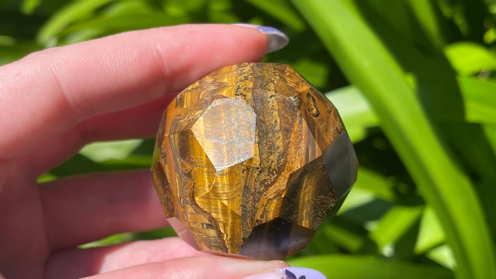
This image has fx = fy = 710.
the faceted sphere near (251, 162) physical width ... 0.049 meters.
depth to the faceted sphere near (251, 162) ... 0.171 meters.
